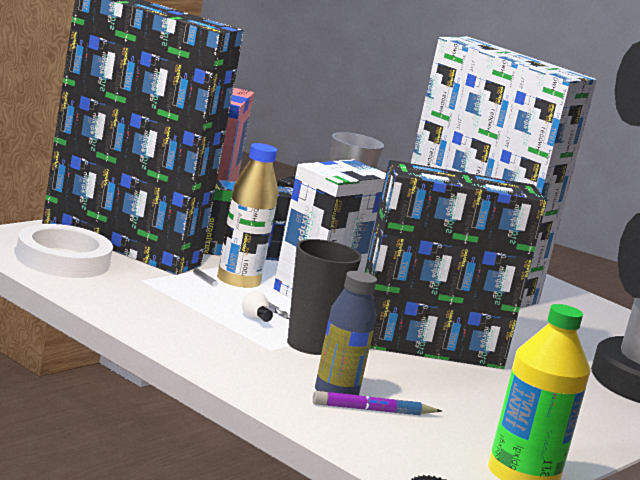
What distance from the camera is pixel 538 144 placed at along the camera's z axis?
1.779 m

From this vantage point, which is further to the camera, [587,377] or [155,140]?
[155,140]

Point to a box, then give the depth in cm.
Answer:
[451, 262], 159.4 cm

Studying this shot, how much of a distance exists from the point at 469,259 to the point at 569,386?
0.286 metres

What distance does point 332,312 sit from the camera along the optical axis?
1.462 m

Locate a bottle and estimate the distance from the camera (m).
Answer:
(542, 401), 1.341 m

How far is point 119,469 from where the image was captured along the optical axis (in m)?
2.949

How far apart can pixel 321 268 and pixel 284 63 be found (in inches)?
149.39

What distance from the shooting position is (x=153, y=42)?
167.2 centimetres

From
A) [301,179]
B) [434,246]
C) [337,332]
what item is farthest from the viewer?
[301,179]

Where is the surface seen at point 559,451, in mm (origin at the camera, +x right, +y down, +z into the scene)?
(218, 193, 1362)

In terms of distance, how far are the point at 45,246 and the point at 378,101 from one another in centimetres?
353.2

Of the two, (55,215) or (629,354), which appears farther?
(55,215)

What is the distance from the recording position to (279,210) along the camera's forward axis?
71.34 inches

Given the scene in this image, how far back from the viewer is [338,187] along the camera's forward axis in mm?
1653

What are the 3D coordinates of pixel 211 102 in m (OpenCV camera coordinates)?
(-0.121, -0.153, 1.661)

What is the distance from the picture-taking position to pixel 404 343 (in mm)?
1620

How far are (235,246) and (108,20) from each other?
0.964ft

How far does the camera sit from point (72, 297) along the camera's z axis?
1.592 metres
